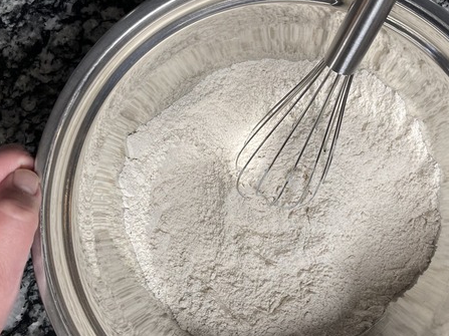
Q1. I'd like the distance from the camera to the white flour at (279, 249).
A1. The camera is separated from the white flour at (279, 249) by 539 millimeters.

